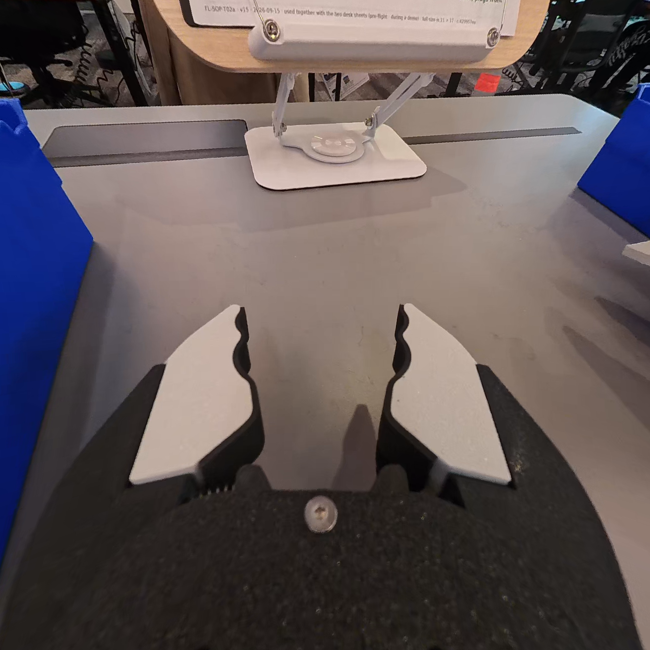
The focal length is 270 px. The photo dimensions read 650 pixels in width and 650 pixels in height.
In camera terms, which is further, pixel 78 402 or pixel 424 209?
pixel 424 209

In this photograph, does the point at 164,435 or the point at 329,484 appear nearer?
the point at 164,435

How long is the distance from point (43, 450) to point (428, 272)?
0.303m

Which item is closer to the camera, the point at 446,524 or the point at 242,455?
the point at 446,524

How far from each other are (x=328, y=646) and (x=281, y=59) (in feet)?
1.006

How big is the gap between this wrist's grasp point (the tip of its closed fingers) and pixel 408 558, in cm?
11.1

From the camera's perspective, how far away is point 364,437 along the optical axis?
170mm

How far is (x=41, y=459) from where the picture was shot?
0.505 feet

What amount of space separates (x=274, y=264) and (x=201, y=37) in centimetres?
16.8

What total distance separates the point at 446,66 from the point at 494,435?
13.07 inches

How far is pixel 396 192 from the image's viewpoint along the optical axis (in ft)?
1.090

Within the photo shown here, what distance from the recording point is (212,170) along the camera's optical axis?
336mm

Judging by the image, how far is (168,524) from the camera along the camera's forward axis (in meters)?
0.047

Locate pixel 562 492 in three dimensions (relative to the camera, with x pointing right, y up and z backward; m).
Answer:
(0.049, -0.034, -0.056)

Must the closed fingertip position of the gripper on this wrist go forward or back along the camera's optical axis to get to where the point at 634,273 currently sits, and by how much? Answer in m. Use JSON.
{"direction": "forward", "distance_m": 0.128}

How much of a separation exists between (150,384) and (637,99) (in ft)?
1.635

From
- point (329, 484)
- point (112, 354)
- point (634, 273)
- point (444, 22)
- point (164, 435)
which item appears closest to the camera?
point (164, 435)

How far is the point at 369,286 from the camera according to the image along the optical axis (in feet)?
0.796

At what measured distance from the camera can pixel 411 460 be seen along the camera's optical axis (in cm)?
6.8

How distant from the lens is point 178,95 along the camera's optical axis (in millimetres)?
1197

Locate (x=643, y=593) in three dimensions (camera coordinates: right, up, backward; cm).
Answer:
(15.8, -13.3, -13.5)

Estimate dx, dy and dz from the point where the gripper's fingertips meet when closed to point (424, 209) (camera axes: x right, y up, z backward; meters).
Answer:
(0.116, 0.123, -0.171)

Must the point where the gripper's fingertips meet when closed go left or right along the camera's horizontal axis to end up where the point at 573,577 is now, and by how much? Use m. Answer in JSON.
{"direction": "right", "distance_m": 0.042}

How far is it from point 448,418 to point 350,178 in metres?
0.334

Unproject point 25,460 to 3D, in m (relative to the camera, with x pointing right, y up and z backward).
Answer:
(-0.165, -0.075, -0.151)

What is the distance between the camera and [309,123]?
0.429m

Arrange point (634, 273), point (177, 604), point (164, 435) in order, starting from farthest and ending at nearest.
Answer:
point (634, 273) → point (164, 435) → point (177, 604)
